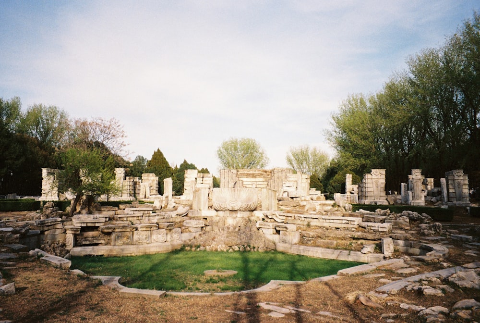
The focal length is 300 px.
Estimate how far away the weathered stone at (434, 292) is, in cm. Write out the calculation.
Opposite edges: (422, 292), (443, 293)
Actual size ≈ 32.7 cm
Size in the image = √((443 - 422)² + (293 - 292)²) = 21 px
Distance from the camera = focal length × actual size / size in the image = 300 × 32.7 / 21 = 467.1 cm
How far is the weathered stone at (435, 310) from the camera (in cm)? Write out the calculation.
Opposite edges: (418, 313), (448, 309)
Actual size ≈ 39.2 cm
Size in the image = √((448 - 418)² + (313 - 309)²) = 30 px
Distance from the camera = focal length × actual size / size in the image = 300 × 39.2 / 30 = 392.0 cm
